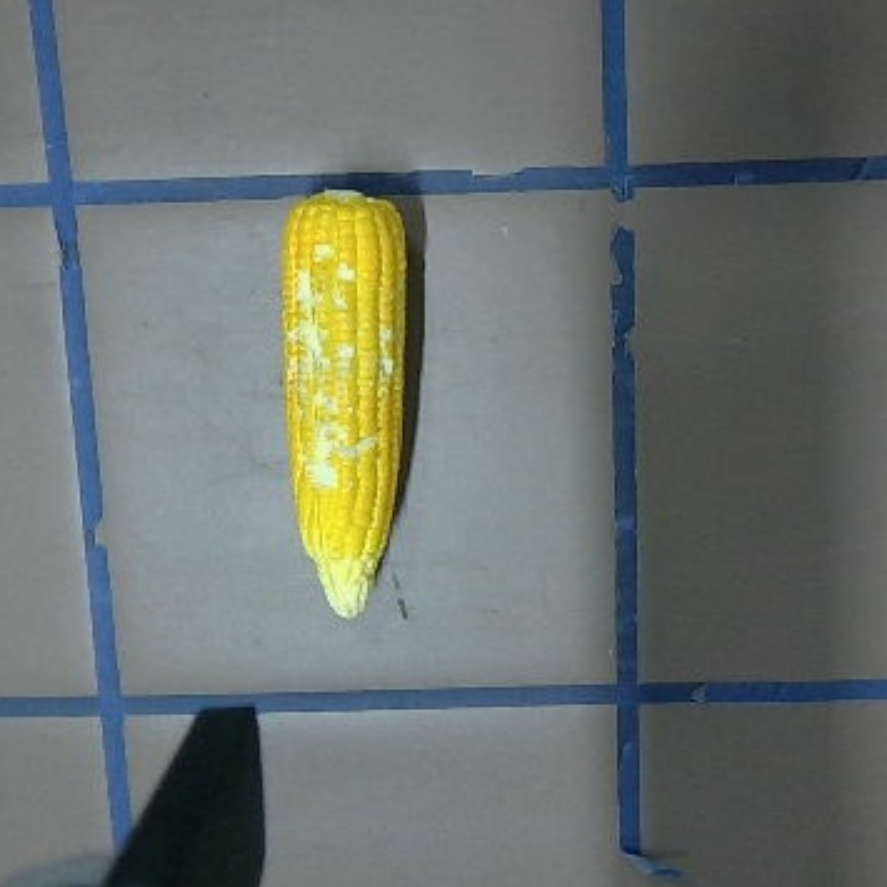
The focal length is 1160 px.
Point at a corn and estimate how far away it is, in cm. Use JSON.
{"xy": [343, 316], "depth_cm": 45.3}
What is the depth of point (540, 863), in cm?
55.2
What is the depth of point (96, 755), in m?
0.543
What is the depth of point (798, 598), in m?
0.526
